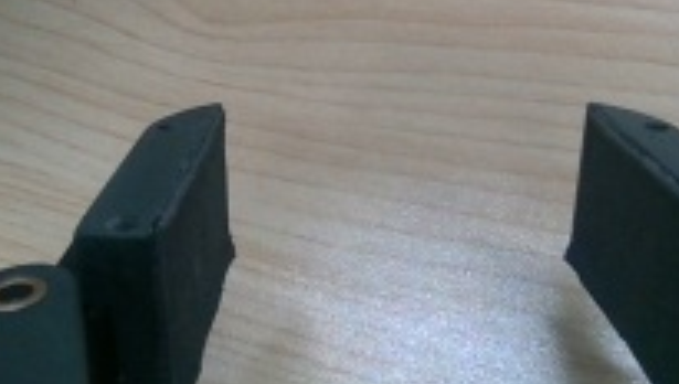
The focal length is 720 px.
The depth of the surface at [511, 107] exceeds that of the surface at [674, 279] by 6.5 cm.
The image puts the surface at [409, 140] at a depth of 14.0 cm.
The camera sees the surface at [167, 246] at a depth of 7.1 cm.
